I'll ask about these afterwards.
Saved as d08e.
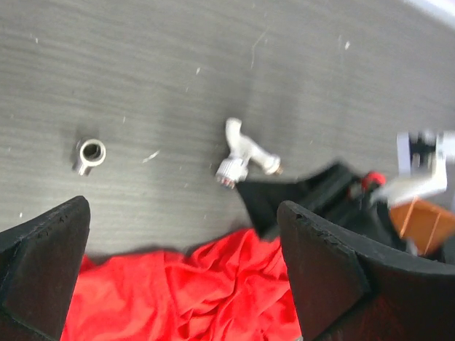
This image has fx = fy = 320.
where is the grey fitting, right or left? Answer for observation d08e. Left
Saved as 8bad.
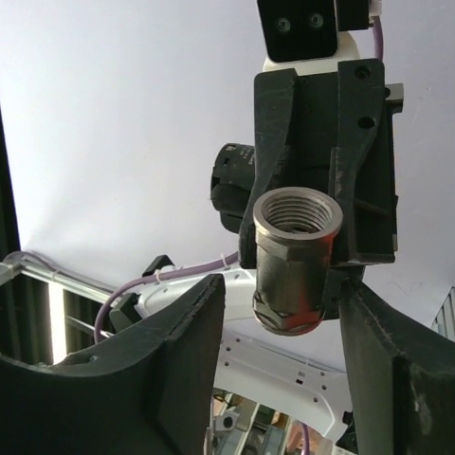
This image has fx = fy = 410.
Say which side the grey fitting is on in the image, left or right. Right
